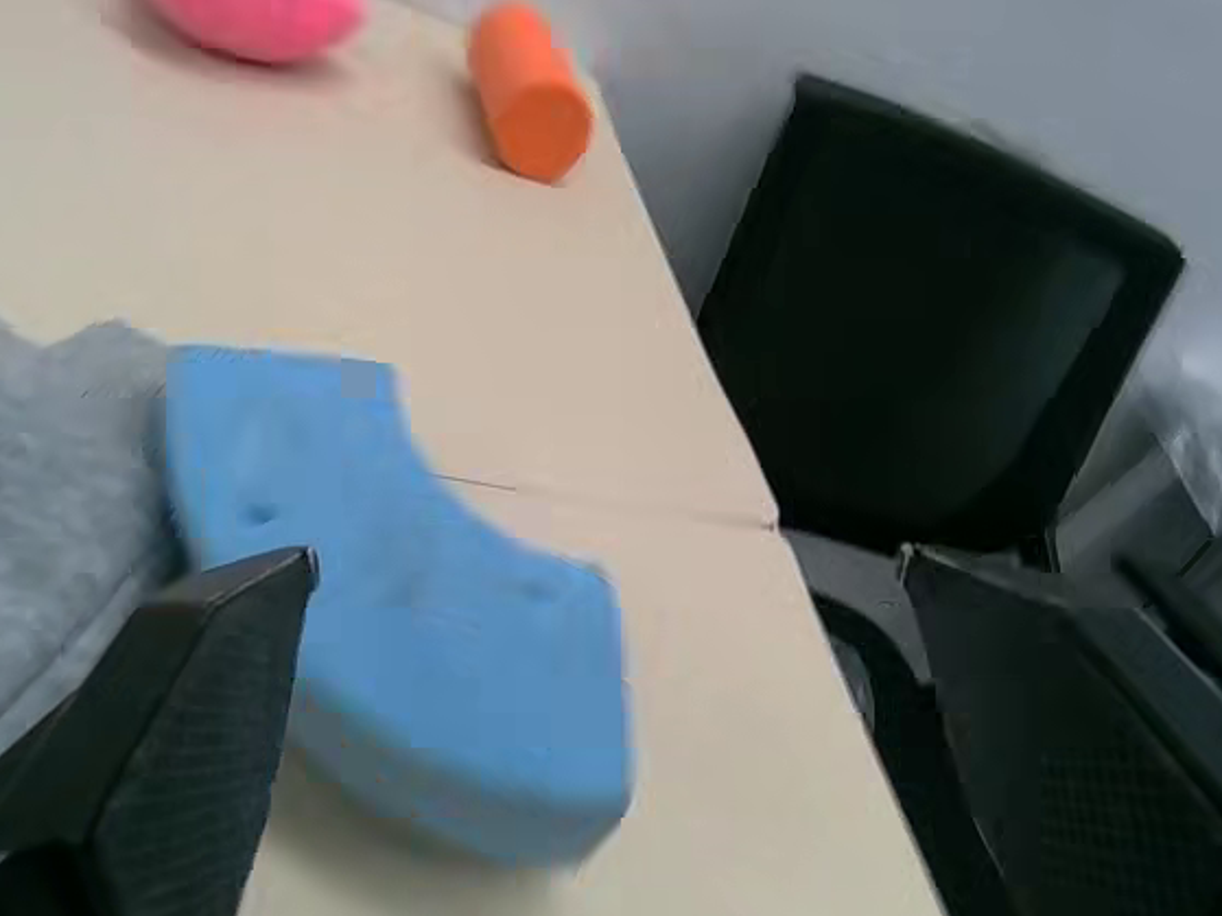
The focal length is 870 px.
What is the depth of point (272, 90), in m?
0.419
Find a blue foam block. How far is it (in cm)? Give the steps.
Position in the image: (460, 656)
Edges: (168, 385), (615, 823)
Apparent size = sqrt((615 - 168)**2 + (823 - 385)**2) = 626 px
Physical size ~ 12.0 cm
Depth = focal length * physical size / apparent size = 870 * 12.0 / 626 = 16.7 cm
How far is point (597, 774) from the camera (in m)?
0.154
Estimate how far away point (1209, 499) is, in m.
0.855
